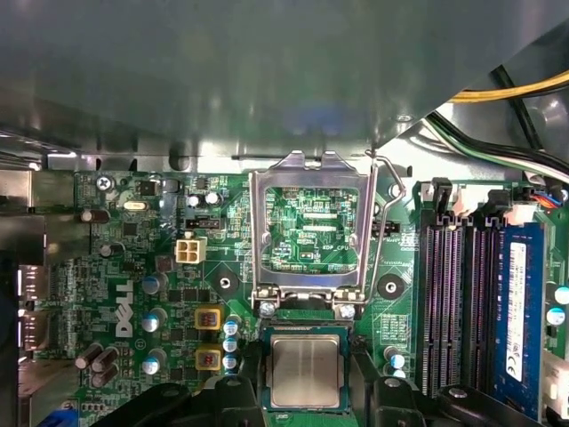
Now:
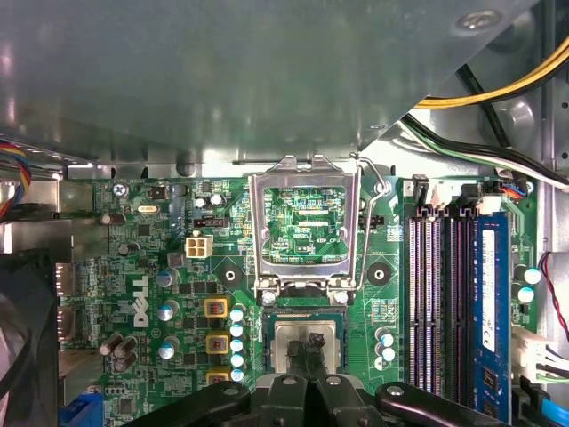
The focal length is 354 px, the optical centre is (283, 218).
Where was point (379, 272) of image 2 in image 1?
[390, 285]
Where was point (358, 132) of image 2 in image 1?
[376, 127]
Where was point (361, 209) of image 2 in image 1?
[374, 214]
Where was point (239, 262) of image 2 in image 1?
[235, 269]
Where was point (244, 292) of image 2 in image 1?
[240, 302]
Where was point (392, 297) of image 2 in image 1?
[404, 313]
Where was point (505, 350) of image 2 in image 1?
[535, 381]
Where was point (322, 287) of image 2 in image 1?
[327, 300]
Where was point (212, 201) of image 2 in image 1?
[208, 199]
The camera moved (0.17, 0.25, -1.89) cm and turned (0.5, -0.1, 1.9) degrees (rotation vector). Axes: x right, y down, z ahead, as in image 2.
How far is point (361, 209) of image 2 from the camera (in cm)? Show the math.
In image 1: (374, 214)
Lens distortion: small
With the camera's turn undone = (374, 214) rotated by (-0.5, 0.1, -1.9) degrees = (375, 214)
Disparity in x = 375 − 361 = 14 px
Pixels from centre = 375 − 283 = 92 px
Depth = (focal length × move right − pixels from centre × move ahead) ÷ disparity = (354 × 0.17 − 92 × (-1.89)) ÷ 14 = (60.18 − (-173.88)) ÷ 14 = 234.06 ÷ 14 = 16.7 cm
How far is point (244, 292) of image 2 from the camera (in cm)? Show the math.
In image 1: (240, 302)
Lens distortion: small
With the camera's turn undone = (240, 302) rotated by (-0.5, 0.1, -1.9) degrees = (243, 307)
Disparity in y = 307 − 292 = 15 px
Pixels from centre = 307 − 218 = 89 px
Depth = (focal length × move down − pixels from centre × move ahead) ÷ disparity = (354 × 0.25 − 89 × (-1.89)) ÷ 15 = (88.5 − (-168.21)) ÷ 15 = 256.71 ÷ 15 = 17.1 cm
